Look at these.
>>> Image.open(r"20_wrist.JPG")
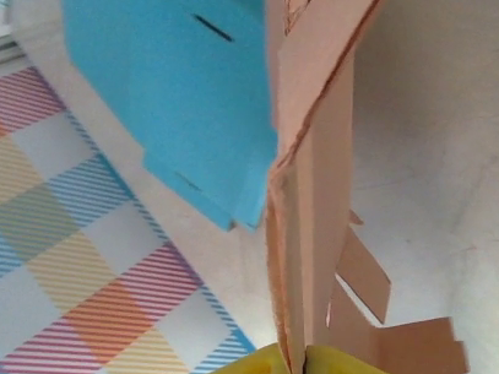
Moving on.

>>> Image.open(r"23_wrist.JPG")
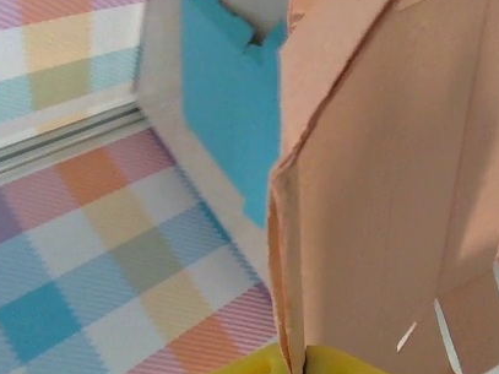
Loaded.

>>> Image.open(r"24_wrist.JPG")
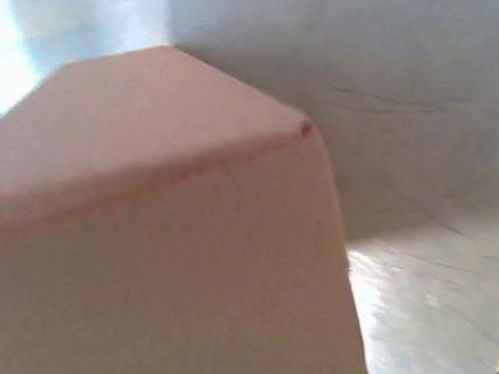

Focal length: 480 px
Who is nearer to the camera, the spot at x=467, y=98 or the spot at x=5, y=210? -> the spot at x=5, y=210
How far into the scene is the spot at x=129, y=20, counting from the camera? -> ~204 millimetres
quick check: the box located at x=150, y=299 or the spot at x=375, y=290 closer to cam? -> the box located at x=150, y=299
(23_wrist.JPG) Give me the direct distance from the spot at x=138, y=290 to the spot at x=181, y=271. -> ~75 millimetres
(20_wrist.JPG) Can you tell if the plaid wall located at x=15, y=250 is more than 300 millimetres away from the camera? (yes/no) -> yes
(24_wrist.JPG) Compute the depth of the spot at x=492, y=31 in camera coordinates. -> ~84 millimetres
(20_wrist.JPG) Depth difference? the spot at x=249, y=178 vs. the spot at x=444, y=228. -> ~107 millimetres
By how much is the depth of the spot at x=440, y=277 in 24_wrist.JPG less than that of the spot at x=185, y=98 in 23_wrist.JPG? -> 571 millimetres
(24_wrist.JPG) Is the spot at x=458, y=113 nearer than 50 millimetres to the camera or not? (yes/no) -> no
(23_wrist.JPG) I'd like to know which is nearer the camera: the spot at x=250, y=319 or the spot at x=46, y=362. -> the spot at x=46, y=362
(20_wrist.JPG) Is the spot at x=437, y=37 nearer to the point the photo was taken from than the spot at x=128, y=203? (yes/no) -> yes
